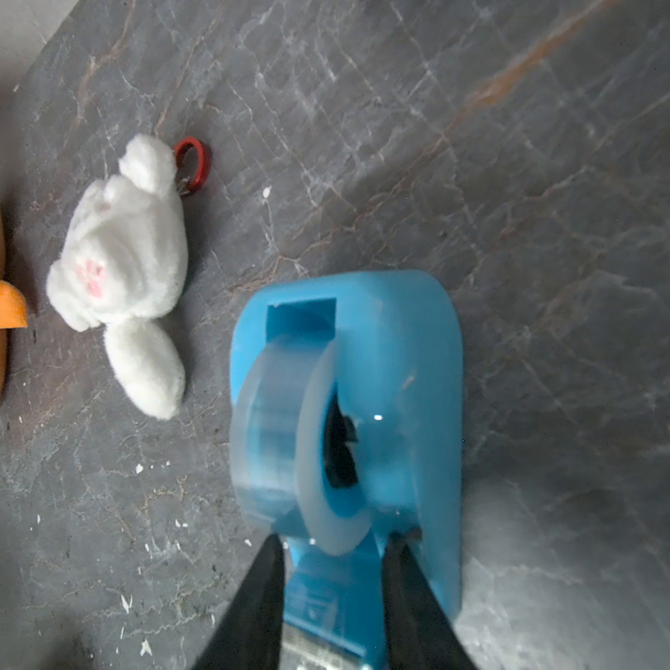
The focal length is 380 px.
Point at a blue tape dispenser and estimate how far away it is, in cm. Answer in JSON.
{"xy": [344, 345], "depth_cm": 8.6}
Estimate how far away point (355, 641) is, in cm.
8.9
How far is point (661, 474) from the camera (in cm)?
8.9
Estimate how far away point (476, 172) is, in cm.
11.0
